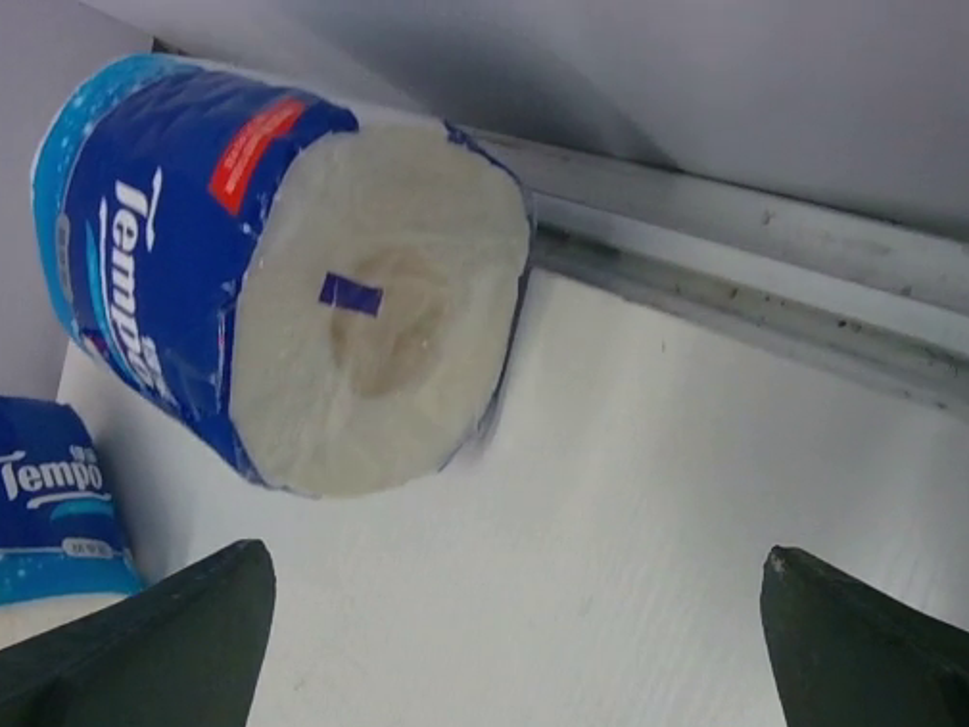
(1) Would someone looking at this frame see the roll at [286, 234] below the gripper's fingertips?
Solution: no
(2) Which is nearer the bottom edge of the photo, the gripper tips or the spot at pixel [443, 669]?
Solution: the spot at pixel [443, 669]
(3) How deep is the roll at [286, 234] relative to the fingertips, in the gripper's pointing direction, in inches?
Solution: 3.1 inches
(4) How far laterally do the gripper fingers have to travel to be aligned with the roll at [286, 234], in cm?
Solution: left by 5.3 centimetres
